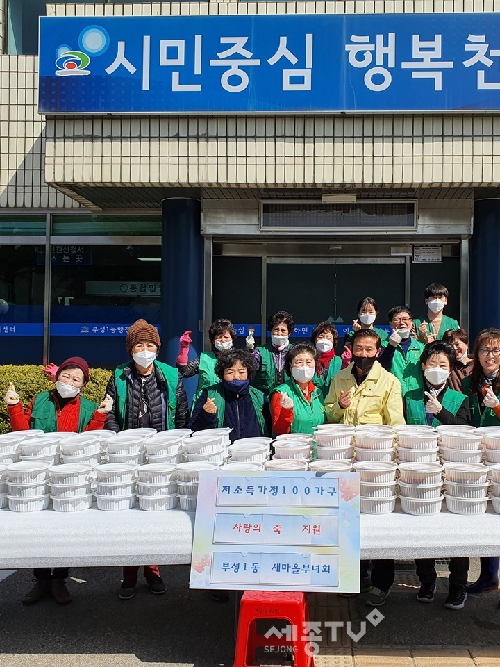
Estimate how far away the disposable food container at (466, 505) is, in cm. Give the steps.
Endpoints: (445, 503), (487, 506)
Real size ≈ 19.9 cm
Size in pixels = √((487 - 445)² + (506 - 503)²) = 42 px
Focal length ≈ 670 px
Depth = focal length · real size / size in pixels = 670 · 19.9 / 42 = 317.5 cm
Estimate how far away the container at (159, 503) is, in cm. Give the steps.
Endpoints: (137, 502), (176, 502)
Real size ≈ 19.0 cm
Size in pixels = 176 - 137 = 39 px
Depth = focal length · real size / size in pixels = 670 · 19.0 / 39 = 326.4 cm
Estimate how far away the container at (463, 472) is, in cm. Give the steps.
Endpoints: (443, 472), (487, 473)
Real size ≈ 21.7 cm
Size in pixels = √((487 - 443)² + (473 - 472)²) = 44 px
Depth = focal length · real size / size in pixels = 670 · 21.7 / 44 = 330.4 cm
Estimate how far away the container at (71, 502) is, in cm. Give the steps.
Endpoints: (52, 505), (92, 501)
Real size ≈ 21.0 cm
Size in pixels = √((92 - 52)² + (505 - 501)²) = 40 px
Depth = focal length · real size / size in pixels = 670 · 21.0 / 40 = 351.8 cm
